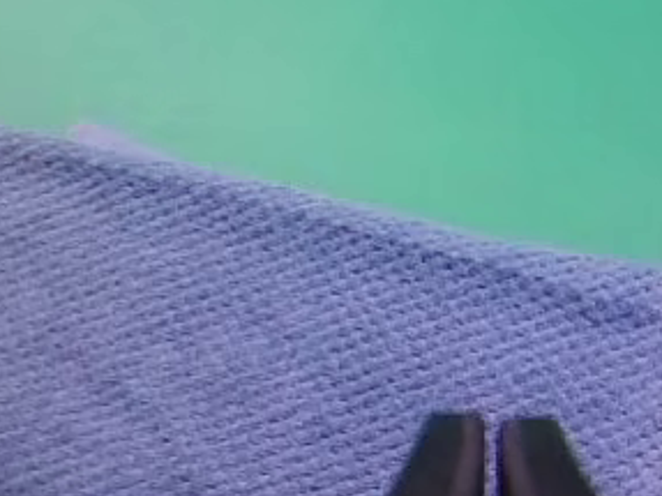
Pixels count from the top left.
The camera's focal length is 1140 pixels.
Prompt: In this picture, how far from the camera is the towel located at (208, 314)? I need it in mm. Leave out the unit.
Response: 531

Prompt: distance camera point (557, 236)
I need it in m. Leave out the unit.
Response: 0.537

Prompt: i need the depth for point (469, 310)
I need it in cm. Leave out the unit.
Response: 50.2

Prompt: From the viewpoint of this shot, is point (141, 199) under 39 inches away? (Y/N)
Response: Y

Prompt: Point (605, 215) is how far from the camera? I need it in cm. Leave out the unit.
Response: 53.8

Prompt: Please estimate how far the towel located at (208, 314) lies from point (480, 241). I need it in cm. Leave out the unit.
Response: 12.7

